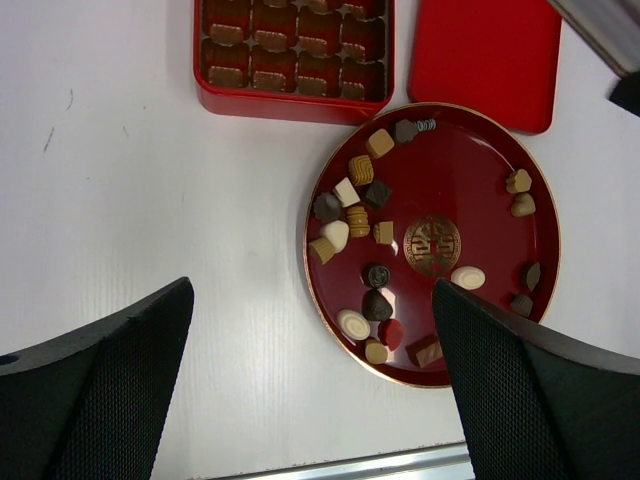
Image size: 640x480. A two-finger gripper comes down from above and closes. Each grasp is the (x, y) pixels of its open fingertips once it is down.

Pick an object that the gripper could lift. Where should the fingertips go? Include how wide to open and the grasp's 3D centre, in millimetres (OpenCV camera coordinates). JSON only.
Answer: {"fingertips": [[360, 234], [396, 231]], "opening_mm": 41, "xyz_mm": [62, -10, 419]}

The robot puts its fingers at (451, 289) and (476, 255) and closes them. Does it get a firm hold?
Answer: Yes

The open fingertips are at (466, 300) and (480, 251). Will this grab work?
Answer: Yes

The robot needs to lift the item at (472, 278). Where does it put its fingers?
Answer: [[461, 289], [472, 256]]

